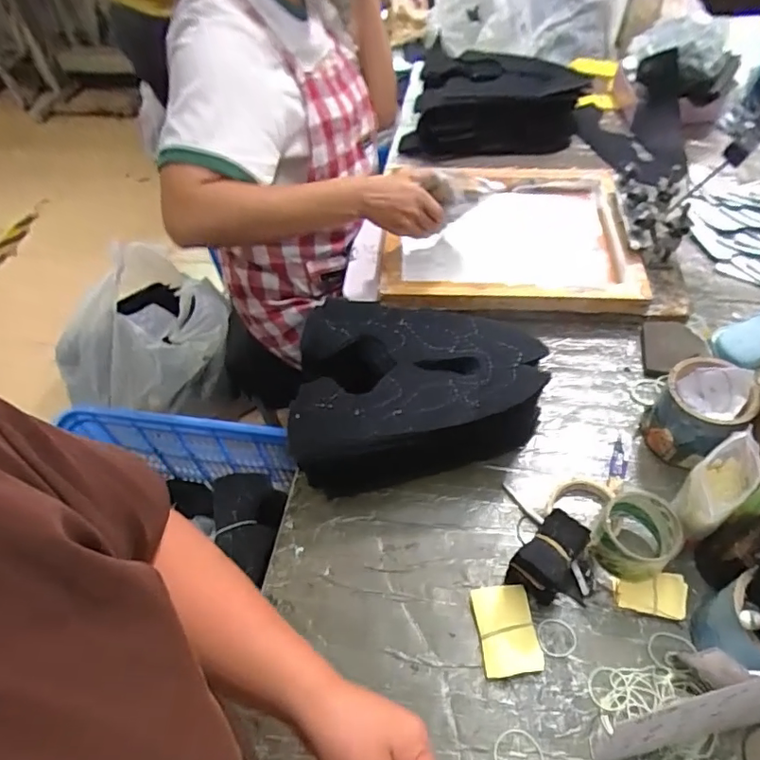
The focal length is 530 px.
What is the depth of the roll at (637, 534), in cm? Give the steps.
Edges: (591, 538), (684, 538)
Physical span ≈ 10.8 cm
Apparent span = 684 − 591 = 93 px
Distance = focal length × physical span / apparent span = 530 × 10.8 / 93 = 61.5 cm
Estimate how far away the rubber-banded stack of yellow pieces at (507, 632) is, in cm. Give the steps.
Edges: (496, 585), (515, 676)
Physical span ≈ 10.4 cm
Apparent span = √((515 − 496)² + (676 − 585)²) = 93 px
Distance = focal length × physical span / apparent span = 530 × 10.4 / 93 = 59.3 cm
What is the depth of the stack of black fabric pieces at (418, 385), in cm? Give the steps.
Edges: (288, 410), (538, 410)
Physical span ≈ 33.7 cm
Apparent span = 538 − 288 = 250 px
Distance = focal length × physical span / apparent span = 530 × 33.7 / 250 = 71.4 cm
